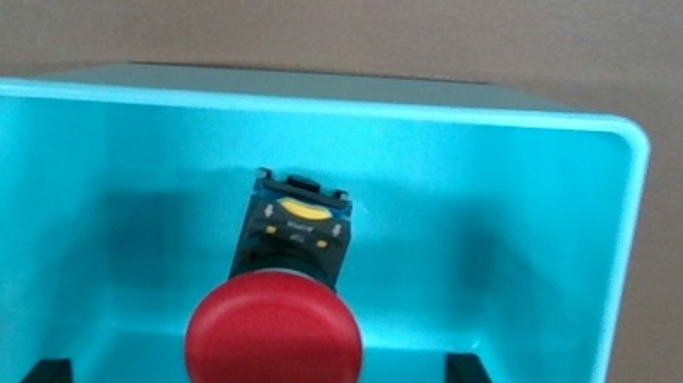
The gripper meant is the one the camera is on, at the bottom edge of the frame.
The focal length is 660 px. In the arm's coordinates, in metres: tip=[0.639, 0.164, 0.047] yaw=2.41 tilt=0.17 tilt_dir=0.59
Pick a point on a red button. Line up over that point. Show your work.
Red button: at (273, 342)
Where the gripper would land: (261, 374)
Offset right in the image: about 0.005 m
Offset up in the image: about 0.022 m
Image right, in the arm's axes = (cos(yaw), sin(yaw)) = (cos(2.41), sin(2.41)) = (-0.744, 0.668)
Image up, in the arm's axes = (-sin(yaw), cos(yaw)) = (-0.668, -0.744)
Move = offset right * image right + offset up * image up = 0.005 * (-0.744, 0.668) + 0.022 * (-0.668, -0.744) = (-0.018, -0.013) m
New position = tip + move = (0.639, 0.164) + (-0.018, -0.013) = (0.621, 0.151) m
Distance to move = sqrt((-0.018)^2 + (-0.013)^2) = 0.022 m
Lined up before moving (within 0.02 m)? 0.022 >= 0.02, so no
